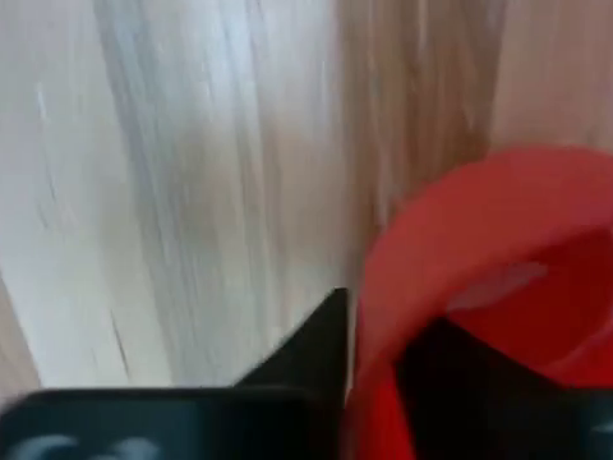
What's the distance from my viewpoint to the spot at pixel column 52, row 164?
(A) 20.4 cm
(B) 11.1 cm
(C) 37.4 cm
B

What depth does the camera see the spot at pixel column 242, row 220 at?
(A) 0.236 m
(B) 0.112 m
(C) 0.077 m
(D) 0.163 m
B

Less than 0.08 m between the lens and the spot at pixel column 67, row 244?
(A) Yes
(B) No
B

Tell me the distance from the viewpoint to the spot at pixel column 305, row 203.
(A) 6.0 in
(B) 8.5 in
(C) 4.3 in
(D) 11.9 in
C

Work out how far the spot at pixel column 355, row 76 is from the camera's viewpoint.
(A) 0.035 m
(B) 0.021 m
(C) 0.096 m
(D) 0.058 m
C

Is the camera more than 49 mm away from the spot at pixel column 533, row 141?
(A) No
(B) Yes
B

